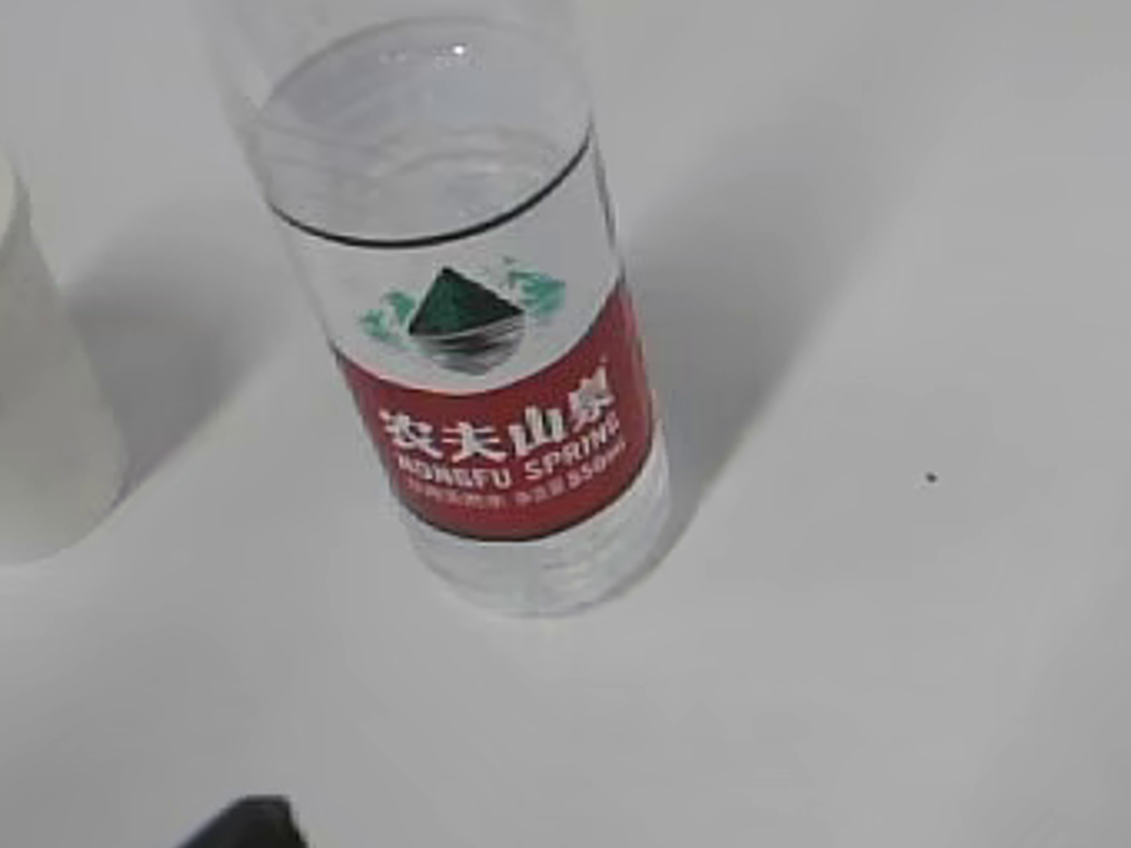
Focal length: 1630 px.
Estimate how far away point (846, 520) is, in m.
0.402
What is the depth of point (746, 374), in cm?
43.4
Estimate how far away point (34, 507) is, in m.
0.402
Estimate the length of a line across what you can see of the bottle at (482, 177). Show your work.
Real span ≈ 5.8 cm
Opposite edges: (283, 235), (593, 146)
Span in the image = √((593 - 283)² + (235 - 146)²) = 323 px
